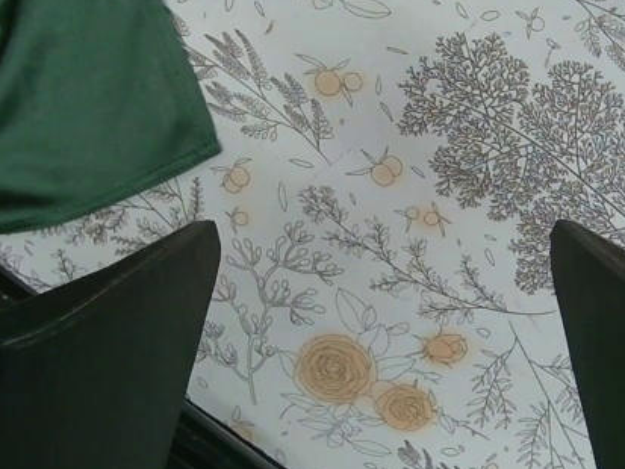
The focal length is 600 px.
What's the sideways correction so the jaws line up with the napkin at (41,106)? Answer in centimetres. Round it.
Probably 16 centimetres left.
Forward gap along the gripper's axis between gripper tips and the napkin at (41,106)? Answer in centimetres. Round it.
11 centimetres more.
